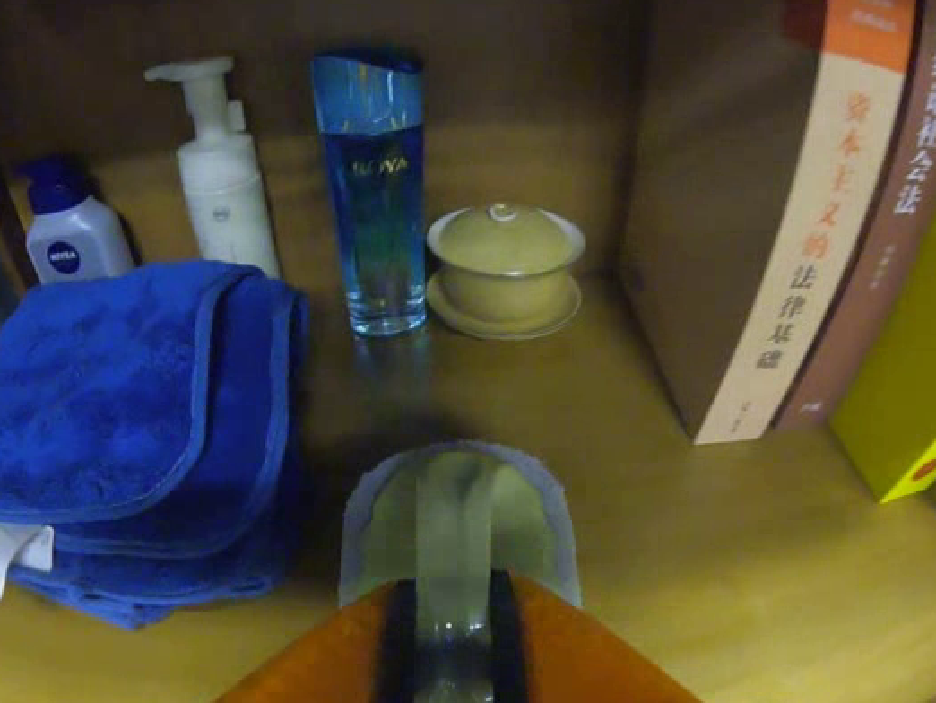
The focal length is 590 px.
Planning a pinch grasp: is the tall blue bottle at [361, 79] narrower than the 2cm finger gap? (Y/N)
N
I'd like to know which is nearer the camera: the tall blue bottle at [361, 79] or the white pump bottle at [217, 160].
Should be the tall blue bottle.
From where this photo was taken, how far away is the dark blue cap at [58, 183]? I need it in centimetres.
Close to 27.2cm.
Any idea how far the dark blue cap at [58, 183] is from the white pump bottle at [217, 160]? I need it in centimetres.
Somewhere around 10.4cm.
